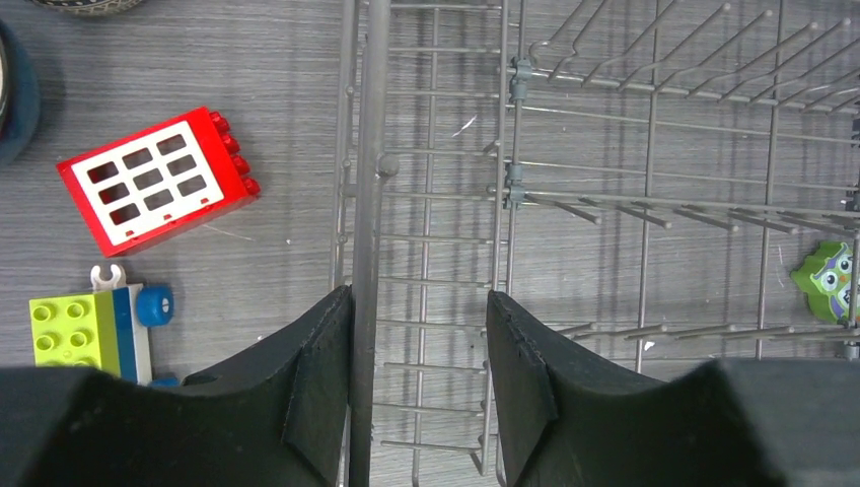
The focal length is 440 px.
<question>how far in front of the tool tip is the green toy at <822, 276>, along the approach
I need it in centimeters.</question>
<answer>14.3</answer>
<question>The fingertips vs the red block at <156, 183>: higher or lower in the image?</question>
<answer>lower</answer>
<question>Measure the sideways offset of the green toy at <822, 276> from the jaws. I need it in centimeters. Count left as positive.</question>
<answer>-35.0</answer>
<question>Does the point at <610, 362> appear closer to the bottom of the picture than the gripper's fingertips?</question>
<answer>yes</answer>
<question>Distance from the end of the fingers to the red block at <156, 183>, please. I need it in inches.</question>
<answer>8.6</answer>
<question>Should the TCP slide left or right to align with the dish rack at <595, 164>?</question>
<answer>right</answer>
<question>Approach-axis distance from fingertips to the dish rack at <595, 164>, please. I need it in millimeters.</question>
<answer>200</answer>
